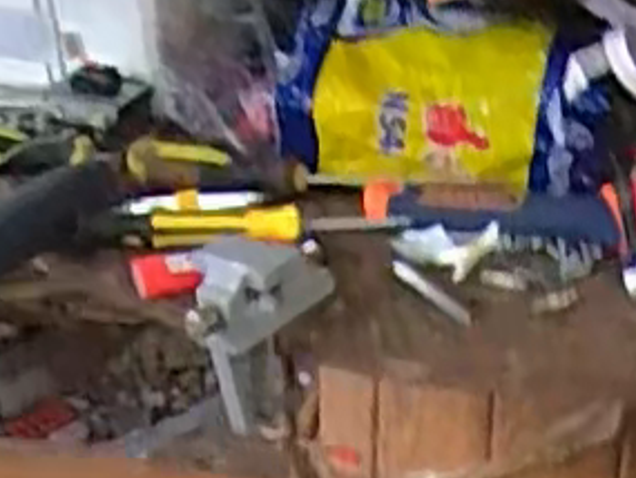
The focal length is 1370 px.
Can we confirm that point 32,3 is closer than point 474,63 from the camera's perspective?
No

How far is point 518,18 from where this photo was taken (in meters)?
0.637

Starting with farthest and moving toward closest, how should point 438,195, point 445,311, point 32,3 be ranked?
1. point 32,3
2. point 438,195
3. point 445,311

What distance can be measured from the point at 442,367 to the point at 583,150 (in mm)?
147

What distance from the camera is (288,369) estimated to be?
0.555m

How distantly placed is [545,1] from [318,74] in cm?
11.4

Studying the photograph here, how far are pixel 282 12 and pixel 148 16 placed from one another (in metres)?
0.075

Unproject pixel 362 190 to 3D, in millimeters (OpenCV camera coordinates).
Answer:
(21, -22, 637)

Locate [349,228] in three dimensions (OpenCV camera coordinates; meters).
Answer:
(0.014, -0.004, 0.617)

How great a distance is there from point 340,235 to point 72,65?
20.2cm

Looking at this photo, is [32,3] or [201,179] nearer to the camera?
[201,179]

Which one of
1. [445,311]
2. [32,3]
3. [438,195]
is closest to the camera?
[445,311]

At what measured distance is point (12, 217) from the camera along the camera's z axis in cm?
62.3

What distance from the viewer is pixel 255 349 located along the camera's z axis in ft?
1.790

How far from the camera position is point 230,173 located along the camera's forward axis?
0.636 metres

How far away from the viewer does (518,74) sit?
61.7 centimetres

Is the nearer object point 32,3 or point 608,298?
point 608,298

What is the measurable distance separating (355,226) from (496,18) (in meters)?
0.120

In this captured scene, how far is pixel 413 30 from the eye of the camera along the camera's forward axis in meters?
0.640

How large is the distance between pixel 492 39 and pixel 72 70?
229mm

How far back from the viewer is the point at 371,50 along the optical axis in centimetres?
63.4

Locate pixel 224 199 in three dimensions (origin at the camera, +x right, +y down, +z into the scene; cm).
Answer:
(-4.3, -1.8, 63.8)

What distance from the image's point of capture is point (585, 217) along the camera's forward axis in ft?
2.015
